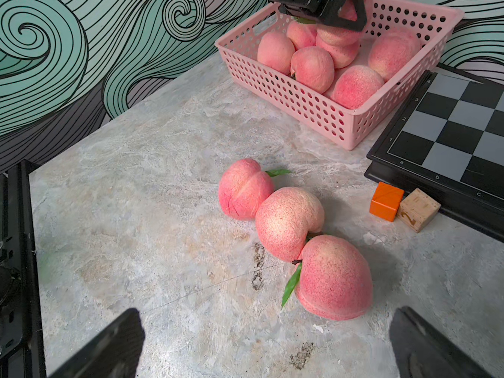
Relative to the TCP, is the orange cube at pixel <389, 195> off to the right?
yep

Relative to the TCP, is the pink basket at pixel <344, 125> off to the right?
yep

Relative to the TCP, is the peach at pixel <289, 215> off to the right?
yep

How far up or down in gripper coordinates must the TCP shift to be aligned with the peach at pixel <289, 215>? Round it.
Shift 7 cm down.

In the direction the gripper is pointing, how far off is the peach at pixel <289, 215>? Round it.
About 16 cm along the axis.

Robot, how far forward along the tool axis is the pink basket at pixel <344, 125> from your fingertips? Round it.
28 cm or so.

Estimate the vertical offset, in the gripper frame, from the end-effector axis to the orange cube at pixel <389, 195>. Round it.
You'd move 6 cm down.

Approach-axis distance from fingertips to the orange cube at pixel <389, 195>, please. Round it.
20 cm from the fingertips.

